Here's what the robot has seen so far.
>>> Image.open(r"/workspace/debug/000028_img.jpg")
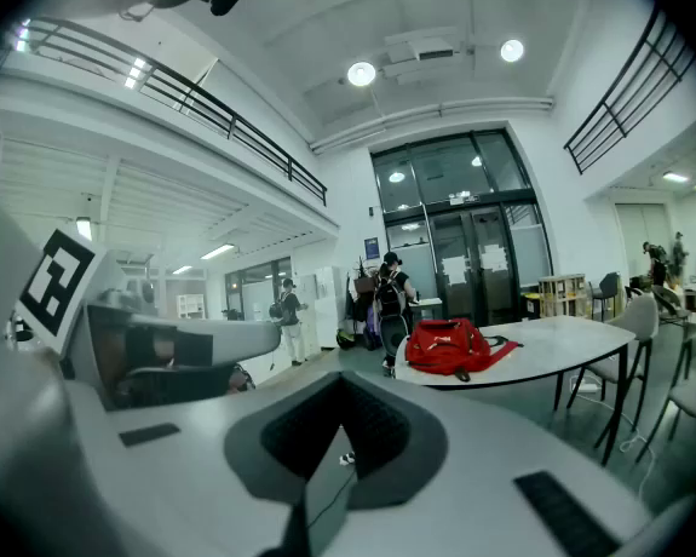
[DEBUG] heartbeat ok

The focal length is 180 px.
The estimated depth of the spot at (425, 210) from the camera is 3.57 meters.
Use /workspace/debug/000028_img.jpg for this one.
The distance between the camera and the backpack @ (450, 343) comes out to 0.72 meters.
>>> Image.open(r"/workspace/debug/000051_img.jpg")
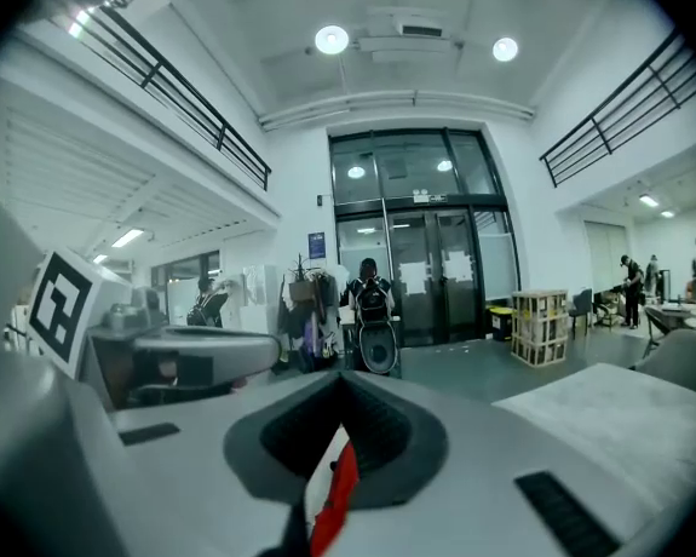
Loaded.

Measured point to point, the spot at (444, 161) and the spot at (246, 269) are 4.30 meters apart.
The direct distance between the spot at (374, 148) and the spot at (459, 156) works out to 1.79 meters.
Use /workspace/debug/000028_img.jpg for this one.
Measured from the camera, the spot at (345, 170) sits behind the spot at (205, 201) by 1.87 meters.
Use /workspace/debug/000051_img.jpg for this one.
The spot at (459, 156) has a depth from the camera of 3.10 meters.
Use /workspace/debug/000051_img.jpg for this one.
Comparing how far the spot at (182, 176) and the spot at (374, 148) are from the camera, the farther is the spot at (374, 148).
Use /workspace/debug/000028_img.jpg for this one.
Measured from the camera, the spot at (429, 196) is 3.61 meters away.
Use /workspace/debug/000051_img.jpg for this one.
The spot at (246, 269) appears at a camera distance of 2.77 meters.
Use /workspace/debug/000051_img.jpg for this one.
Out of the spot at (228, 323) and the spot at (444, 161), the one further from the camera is the spot at (444, 161).
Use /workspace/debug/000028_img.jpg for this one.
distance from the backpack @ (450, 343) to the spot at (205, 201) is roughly 3.13 meters
